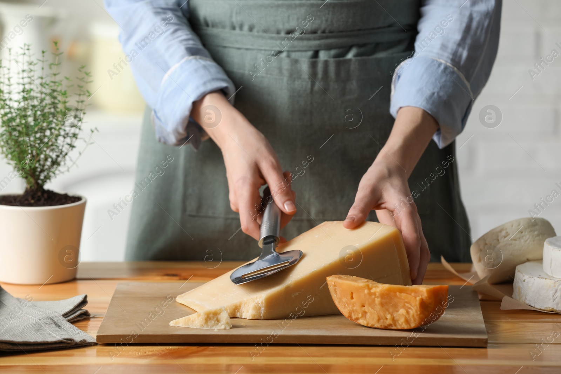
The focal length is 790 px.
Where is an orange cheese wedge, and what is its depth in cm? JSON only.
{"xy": [387, 302], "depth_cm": 69.0}
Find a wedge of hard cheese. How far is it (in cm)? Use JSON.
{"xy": [310, 273], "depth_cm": 73.9}
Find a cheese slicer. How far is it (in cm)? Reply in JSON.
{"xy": [268, 249], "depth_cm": 77.9}
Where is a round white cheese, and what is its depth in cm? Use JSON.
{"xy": [510, 247], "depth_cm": 82.4}
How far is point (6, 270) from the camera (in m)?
0.841
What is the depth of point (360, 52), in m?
0.955
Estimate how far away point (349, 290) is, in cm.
69.6
